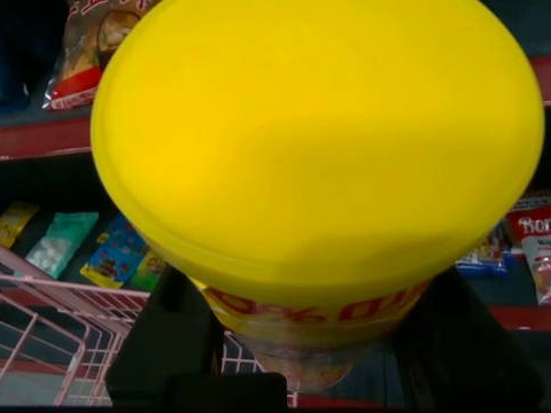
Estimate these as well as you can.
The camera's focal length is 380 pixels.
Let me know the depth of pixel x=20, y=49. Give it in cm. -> 56.7 cm.
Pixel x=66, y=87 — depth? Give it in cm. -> 43.8 cm.
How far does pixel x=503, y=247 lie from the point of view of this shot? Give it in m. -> 0.619 m.
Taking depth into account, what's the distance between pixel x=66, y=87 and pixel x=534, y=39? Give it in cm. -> 47.4 cm.
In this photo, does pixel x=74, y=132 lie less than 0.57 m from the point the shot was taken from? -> Yep.
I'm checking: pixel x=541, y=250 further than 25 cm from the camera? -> Yep.
